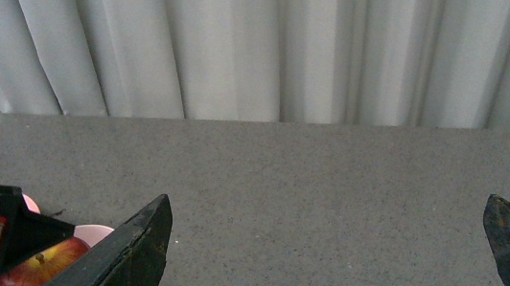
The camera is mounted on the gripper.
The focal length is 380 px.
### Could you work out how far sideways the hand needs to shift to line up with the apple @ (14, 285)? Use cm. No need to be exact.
Roughly 24 cm left for the apple @ (14, 285).

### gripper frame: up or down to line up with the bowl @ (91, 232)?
Shift down.

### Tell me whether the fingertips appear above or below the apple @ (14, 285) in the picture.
The fingertips appear above the apple @ (14, 285) in the picture.

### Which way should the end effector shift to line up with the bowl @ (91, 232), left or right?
Going by the photo, left.

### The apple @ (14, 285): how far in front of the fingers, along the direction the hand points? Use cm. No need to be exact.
Something like 13 cm.

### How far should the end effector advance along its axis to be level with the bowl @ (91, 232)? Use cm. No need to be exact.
Around 22 cm forward.

